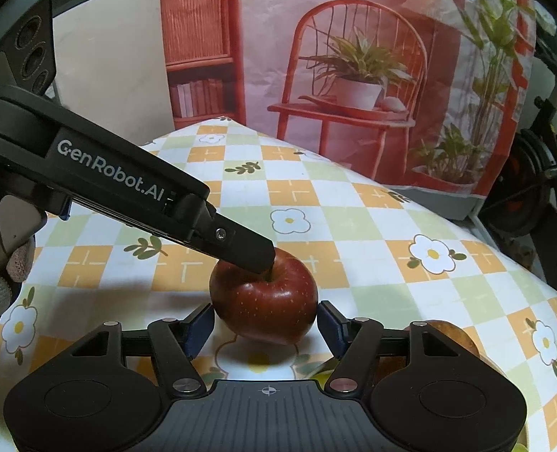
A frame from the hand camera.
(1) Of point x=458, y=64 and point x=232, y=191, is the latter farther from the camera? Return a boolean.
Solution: false
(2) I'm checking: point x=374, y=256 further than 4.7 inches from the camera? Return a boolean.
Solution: true
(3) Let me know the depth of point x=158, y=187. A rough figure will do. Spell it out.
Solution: three inches
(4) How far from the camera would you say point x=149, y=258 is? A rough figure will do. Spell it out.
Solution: nine inches
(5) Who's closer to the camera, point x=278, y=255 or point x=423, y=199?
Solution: point x=278, y=255
